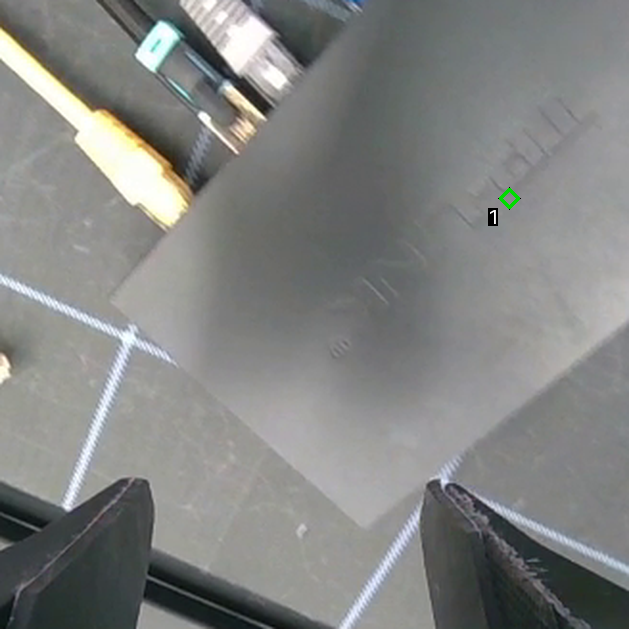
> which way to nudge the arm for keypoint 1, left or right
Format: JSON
{"result": "right"}
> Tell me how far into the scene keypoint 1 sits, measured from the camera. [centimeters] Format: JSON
{"result_cm": 17.8}
